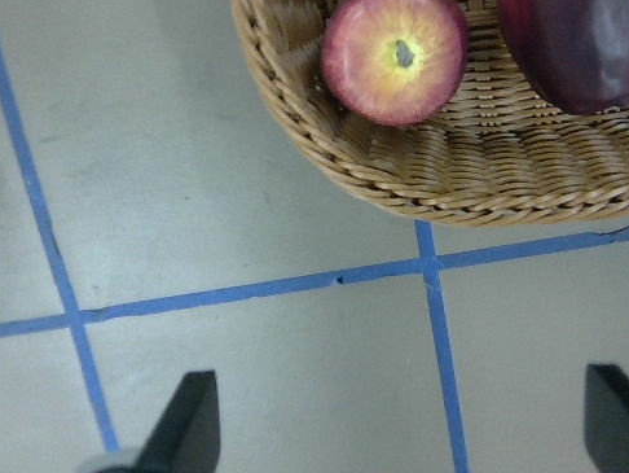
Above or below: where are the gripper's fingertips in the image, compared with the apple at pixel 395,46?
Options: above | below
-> below
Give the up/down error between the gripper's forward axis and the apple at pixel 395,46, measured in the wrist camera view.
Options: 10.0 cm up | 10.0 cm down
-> 10.0 cm up
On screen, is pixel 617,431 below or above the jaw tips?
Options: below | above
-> below
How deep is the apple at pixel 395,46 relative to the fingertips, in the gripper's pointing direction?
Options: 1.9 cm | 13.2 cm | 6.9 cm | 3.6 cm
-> 13.2 cm
